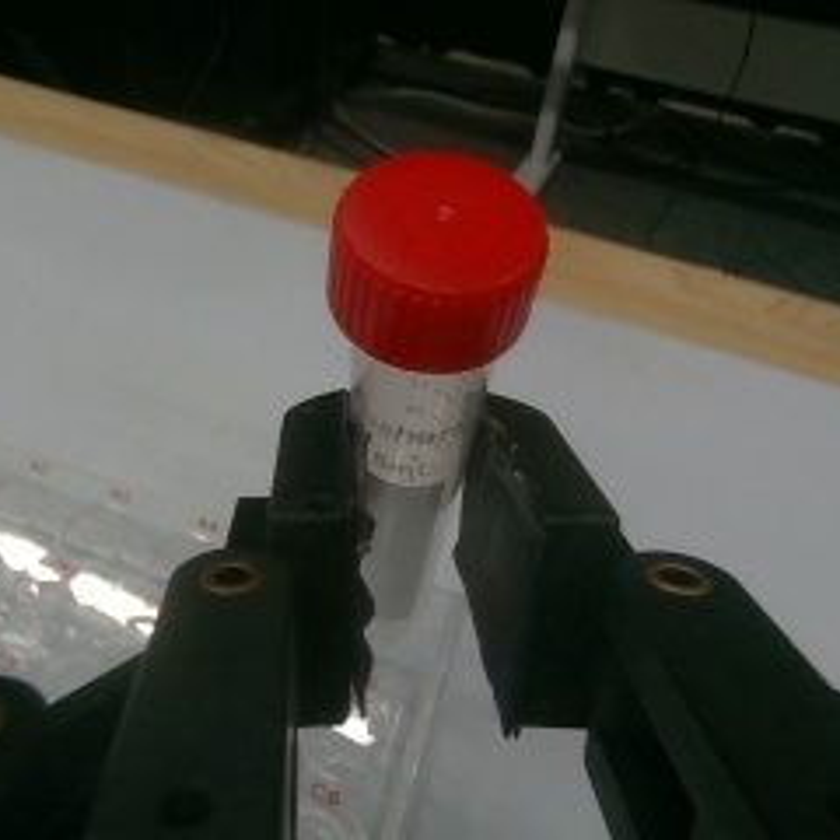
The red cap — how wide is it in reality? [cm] The red cap: about 1.6 cm.
